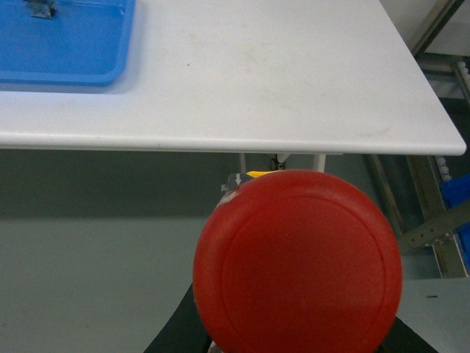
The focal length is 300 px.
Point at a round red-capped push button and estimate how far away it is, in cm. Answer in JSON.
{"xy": [298, 264], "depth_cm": 5.4}
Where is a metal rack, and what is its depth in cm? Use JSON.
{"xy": [433, 213], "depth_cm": 105.1}
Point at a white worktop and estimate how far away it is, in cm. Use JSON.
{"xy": [250, 73], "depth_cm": 49.4}
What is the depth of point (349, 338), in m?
0.05
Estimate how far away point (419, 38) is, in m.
1.03
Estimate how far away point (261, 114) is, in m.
0.45
